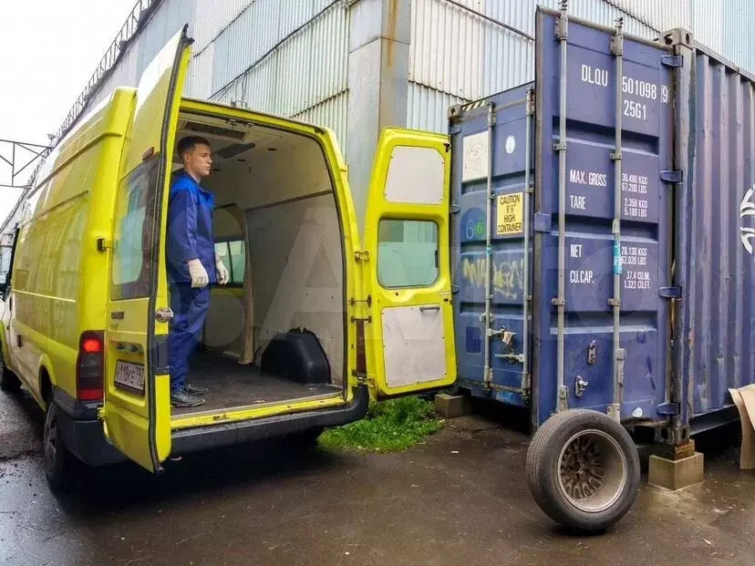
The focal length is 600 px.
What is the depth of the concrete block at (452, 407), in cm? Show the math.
Opposite edges: (434, 405), (470, 405)
Actual size ≈ 36.8 cm
Size in pixels = 470 - 434 = 36 px
Distance = focal length * actual size / size in pixels = 600 * 36.8 / 36 = 613.3 cm
